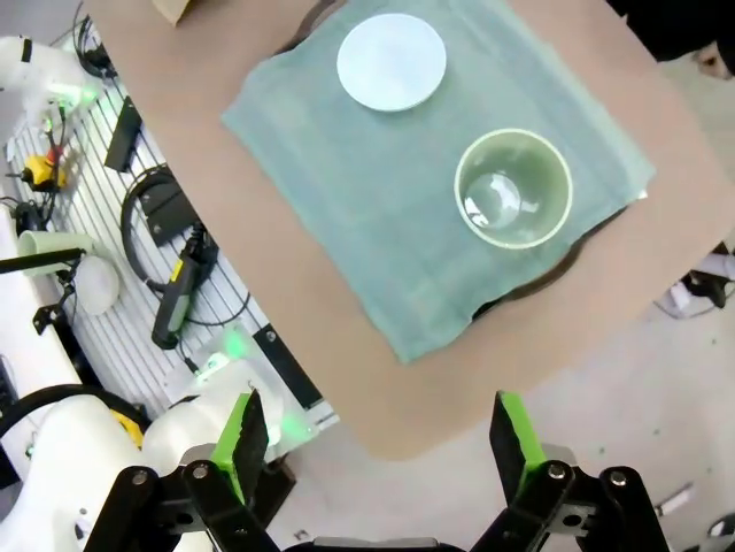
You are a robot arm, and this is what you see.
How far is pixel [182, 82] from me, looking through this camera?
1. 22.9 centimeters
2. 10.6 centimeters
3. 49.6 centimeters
3
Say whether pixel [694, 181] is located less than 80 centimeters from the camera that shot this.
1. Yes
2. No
1
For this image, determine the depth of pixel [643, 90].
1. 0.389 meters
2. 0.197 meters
1
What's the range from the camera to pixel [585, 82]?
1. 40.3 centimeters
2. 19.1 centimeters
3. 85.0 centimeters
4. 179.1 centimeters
1
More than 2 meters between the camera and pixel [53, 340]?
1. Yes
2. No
2
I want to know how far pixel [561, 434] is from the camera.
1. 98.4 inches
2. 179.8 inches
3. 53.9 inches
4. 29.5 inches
3
